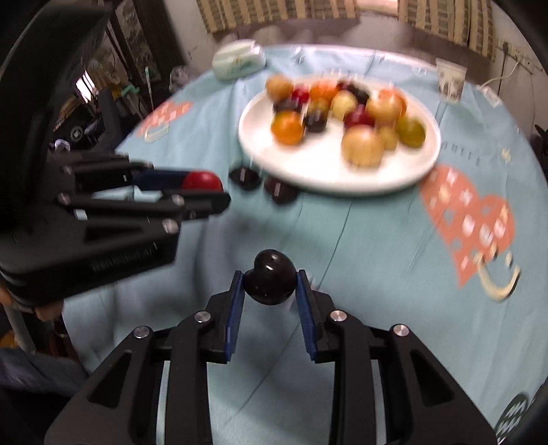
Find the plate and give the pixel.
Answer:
(343, 178)

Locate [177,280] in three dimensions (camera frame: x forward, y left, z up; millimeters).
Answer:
(187, 92, -56)

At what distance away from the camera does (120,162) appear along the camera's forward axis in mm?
111

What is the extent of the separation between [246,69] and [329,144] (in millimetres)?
338

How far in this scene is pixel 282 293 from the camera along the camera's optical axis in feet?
0.36

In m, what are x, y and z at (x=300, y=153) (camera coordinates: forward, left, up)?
(0.230, -0.034, 0.081)

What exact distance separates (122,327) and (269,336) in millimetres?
166

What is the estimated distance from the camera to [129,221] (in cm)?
6.5

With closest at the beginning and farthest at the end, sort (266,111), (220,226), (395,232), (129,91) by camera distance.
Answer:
(395,232), (220,226), (266,111), (129,91)

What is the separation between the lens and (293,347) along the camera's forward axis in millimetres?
140

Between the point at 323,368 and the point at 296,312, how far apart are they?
0.05m

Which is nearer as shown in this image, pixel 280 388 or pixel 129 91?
pixel 280 388

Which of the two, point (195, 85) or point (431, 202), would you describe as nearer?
point (431, 202)

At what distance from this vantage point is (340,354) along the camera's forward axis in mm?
58

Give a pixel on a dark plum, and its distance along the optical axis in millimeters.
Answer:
(270, 277), 106 millimeters

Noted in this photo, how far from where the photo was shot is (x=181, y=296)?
0.18 metres

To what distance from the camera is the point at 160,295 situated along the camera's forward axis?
0.596 ft

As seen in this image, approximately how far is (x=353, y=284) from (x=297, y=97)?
26.0 cm

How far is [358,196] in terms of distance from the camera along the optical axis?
0.19m
